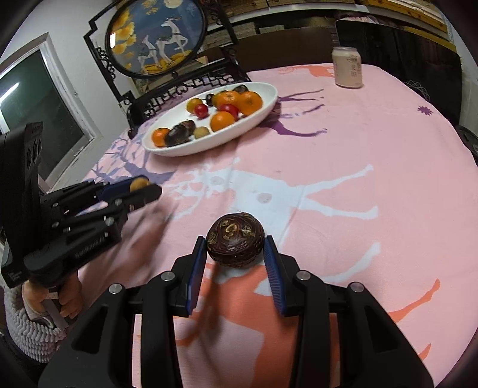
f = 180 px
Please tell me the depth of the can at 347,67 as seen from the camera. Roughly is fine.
About 25 cm
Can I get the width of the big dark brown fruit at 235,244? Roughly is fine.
About 4 cm
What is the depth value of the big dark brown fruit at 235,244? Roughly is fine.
About 11 cm
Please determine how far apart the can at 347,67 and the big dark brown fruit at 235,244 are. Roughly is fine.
About 39 cm
